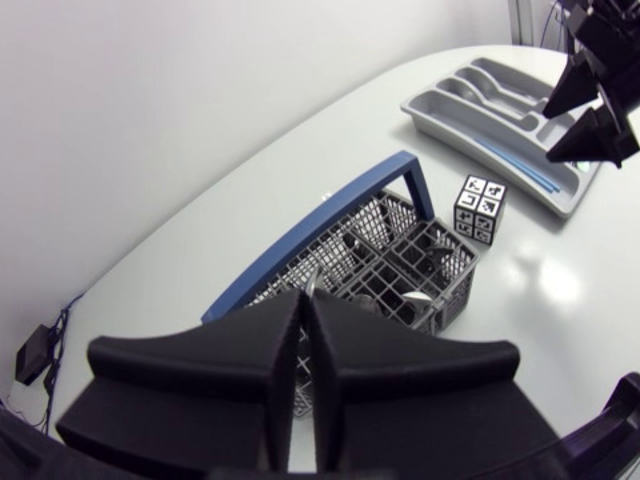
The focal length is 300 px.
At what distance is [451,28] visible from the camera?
73.5cm

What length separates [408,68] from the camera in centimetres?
68.9

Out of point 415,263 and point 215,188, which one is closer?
point 415,263

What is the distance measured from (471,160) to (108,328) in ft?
2.68

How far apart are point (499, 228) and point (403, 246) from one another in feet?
0.63

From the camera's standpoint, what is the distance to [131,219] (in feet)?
2.10

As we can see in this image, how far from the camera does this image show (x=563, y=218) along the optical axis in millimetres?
315

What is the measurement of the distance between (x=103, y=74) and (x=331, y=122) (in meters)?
0.52

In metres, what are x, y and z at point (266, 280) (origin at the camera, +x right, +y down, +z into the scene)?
(-0.036, 0.028, 0.201)

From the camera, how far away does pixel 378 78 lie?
0.71 meters

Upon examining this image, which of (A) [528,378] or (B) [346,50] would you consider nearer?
(A) [528,378]

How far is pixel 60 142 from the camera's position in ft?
1.43

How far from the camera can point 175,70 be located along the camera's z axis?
1.613 ft

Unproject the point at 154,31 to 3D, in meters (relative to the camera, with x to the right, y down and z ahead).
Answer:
(-0.319, -0.400, 0.415)

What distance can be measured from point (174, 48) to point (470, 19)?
0.94 meters

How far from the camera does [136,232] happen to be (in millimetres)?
669

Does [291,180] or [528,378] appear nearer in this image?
[528,378]

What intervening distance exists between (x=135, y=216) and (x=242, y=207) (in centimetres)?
29.7

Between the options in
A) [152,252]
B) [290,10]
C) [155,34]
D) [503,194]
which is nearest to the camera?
[503,194]

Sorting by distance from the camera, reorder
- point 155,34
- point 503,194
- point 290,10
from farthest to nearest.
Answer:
point 290,10 → point 155,34 → point 503,194

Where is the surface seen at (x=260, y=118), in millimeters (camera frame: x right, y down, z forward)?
(-138, -286, 660)

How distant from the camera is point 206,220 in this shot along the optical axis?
2.037 ft

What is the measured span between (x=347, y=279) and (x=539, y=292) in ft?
0.83
